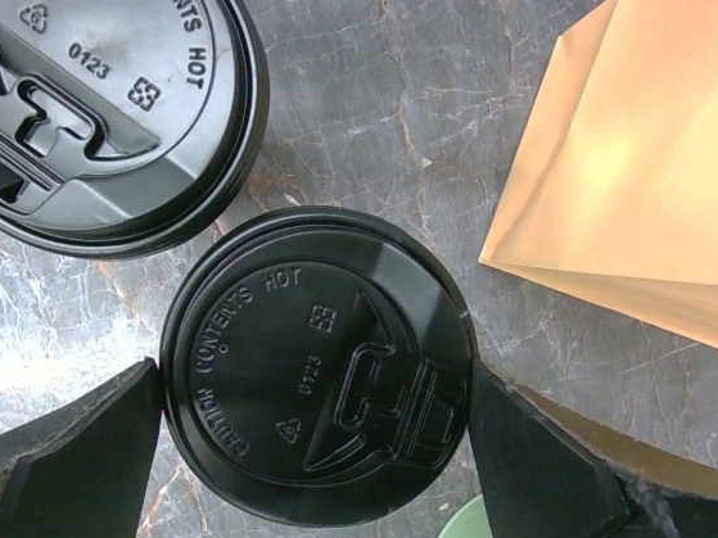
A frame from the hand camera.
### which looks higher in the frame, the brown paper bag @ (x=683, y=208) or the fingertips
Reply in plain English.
The brown paper bag @ (x=683, y=208) is higher in the frame.

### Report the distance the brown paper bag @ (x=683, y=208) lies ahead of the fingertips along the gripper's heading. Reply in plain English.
The axial distance from the jaws to the brown paper bag is 0.9 in.

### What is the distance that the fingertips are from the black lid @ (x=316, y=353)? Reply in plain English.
The black lid @ (x=316, y=353) lies roughly 0.3 in from the fingertips.

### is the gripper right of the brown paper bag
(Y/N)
N

